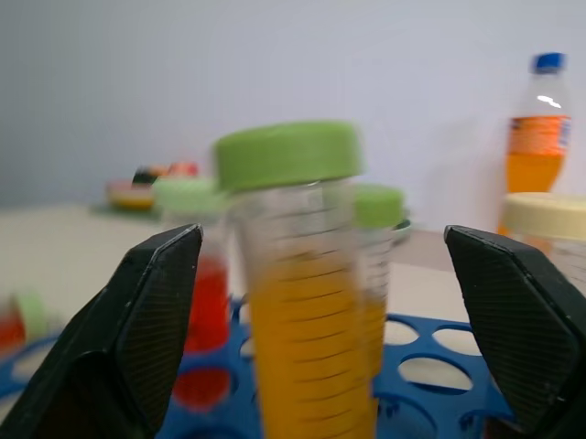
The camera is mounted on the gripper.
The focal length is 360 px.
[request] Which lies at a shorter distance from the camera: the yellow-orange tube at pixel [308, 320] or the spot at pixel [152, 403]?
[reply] spot at pixel [152, 403]
